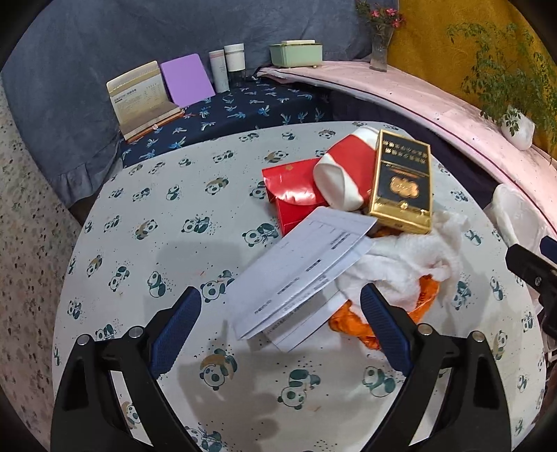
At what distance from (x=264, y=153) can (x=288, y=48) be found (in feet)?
2.05

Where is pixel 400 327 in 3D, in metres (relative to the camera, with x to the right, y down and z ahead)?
(0.048, 0.040, 0.068)

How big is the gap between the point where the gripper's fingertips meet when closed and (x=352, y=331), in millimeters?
73

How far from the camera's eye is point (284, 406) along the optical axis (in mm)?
121

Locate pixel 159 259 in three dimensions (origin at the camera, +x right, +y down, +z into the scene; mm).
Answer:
(-136, 39, 214)

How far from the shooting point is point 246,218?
0.24 m

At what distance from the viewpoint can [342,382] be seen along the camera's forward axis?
13.0 centimetres

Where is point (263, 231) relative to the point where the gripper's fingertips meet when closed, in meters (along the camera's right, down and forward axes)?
(-0.016, -0.029, 0.100)

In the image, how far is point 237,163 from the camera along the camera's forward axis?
31.8 cm

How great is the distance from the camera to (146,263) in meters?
0.21

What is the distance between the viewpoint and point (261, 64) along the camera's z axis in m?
0.75

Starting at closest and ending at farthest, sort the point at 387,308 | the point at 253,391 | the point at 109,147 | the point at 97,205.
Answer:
the point at 387,308 → the point at 253,391 → the point at 97,205 → the point at 109,147

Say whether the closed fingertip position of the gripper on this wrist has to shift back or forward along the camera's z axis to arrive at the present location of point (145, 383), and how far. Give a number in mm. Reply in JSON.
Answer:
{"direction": "back", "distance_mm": 91}

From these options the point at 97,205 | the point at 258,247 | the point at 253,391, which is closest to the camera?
the point at 253,391

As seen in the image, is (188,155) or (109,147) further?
(109,147)

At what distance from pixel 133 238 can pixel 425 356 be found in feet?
1.01

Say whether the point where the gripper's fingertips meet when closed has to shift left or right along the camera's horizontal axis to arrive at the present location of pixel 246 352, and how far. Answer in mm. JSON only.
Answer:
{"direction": "left", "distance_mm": 26}

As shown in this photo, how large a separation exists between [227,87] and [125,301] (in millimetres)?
857

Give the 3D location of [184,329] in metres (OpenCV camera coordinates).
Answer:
(-0.044, 0.048, 0.085)

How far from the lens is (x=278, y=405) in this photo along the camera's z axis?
0.12 m

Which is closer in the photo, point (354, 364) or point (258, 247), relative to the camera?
point (354, 364)

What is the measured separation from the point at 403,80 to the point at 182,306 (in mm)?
1091

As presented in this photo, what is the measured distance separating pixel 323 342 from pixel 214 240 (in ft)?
0.49

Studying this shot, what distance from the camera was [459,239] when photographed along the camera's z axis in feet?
0.42

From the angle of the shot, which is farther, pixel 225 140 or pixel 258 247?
pixel 225 140

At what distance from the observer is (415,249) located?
142 millimetres

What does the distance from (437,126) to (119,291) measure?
2.144ft
